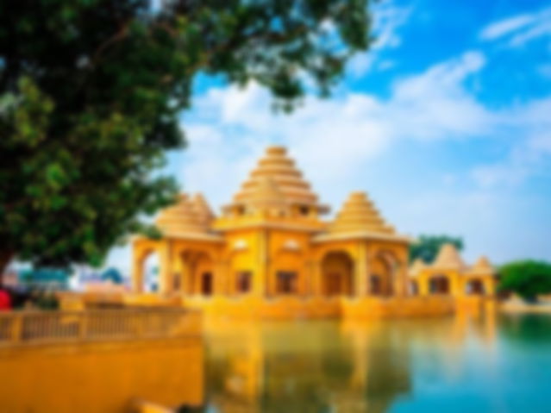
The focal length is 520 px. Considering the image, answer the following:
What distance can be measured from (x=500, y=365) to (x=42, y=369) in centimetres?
1122

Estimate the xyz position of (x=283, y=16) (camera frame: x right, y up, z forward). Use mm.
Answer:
(155, 3788, 10344)

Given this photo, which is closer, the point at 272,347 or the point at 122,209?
the point at 122,209

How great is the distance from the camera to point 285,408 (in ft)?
29.7

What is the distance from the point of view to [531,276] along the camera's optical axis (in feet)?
151

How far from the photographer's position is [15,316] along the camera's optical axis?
769 cm

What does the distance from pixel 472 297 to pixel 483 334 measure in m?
28.7

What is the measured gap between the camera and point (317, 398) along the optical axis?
31.9ft

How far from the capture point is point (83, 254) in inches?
422

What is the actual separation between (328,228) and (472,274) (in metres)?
26.1

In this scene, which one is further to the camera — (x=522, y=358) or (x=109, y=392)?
(x=522, y=358)

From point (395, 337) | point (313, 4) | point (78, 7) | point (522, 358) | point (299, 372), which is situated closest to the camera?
point (78, 7)

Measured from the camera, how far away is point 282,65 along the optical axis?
11094 mm

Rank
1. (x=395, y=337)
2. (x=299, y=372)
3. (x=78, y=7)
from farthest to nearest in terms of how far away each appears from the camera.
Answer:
(x=395, y=337) > (x=299, y=372) > (x=78, y=7)

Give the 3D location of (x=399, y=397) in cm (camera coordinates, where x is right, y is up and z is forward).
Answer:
(239, -369, 998)

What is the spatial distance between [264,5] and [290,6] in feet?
1.70

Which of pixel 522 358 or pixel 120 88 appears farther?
pixel 522 358

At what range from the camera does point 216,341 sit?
17736 millimetres

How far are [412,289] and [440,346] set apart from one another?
49580 millimetres

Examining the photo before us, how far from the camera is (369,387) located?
35.0 feet

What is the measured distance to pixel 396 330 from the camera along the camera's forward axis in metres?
22.6

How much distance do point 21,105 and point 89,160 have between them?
1.34m

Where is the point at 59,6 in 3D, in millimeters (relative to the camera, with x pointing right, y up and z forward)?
(-3170, 2942, 7620)
